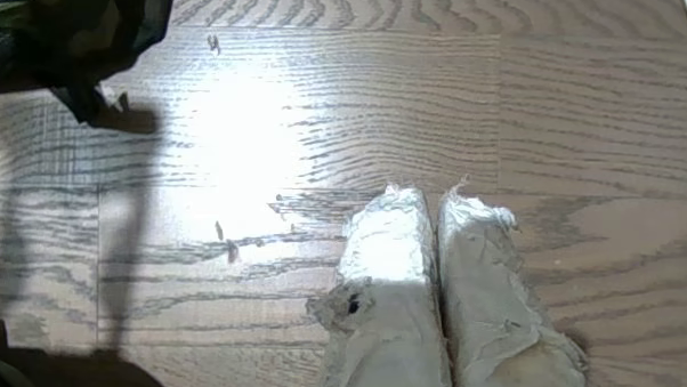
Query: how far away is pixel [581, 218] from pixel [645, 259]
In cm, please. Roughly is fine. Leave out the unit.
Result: 6
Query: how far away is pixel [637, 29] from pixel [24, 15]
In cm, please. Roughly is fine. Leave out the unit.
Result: 46
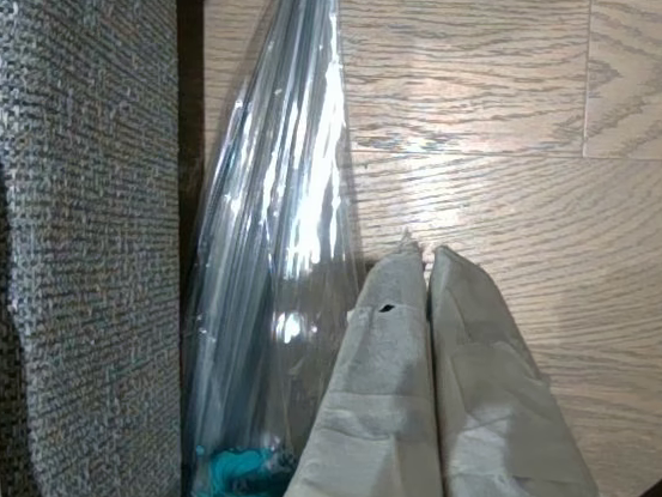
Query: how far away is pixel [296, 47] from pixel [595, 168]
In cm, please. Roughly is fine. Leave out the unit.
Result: 22
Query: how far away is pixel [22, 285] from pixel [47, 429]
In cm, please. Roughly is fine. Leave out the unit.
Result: 5
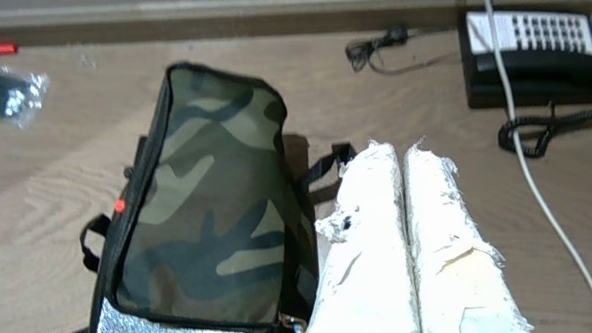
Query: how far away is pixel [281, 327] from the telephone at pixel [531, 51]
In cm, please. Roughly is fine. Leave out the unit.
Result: 53
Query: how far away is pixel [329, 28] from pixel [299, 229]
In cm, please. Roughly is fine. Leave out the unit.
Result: 37
